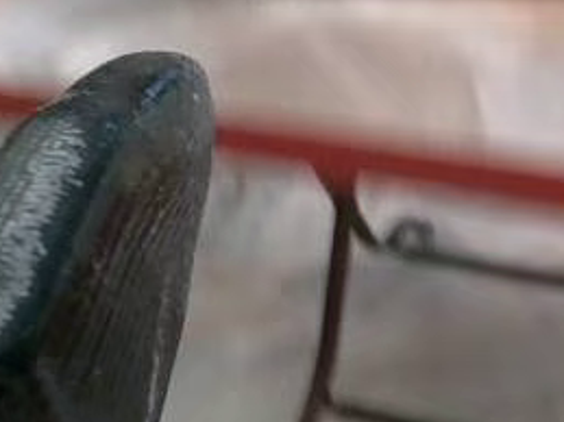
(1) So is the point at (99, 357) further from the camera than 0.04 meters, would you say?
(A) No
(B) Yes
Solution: B
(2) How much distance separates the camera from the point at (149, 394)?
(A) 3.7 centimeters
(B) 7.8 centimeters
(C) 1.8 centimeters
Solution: B
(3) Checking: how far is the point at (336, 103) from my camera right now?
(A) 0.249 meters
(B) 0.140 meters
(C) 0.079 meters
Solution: A
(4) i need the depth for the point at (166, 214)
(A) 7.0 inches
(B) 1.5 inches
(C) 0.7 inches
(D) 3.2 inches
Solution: D
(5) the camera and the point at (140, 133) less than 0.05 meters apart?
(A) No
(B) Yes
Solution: A
